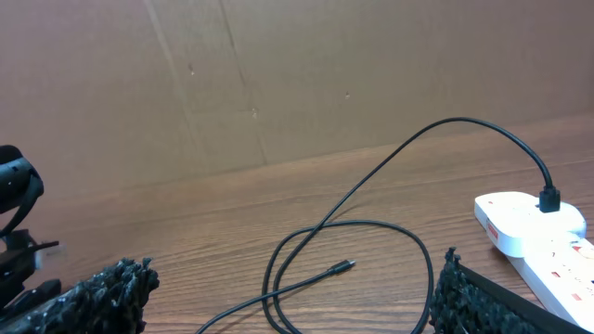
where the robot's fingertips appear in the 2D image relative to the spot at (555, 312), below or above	Above.
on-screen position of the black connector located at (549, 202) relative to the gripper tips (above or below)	Above.
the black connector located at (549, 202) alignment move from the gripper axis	0.222 m right, 0.066 m down.
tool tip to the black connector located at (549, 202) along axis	0.153 m.
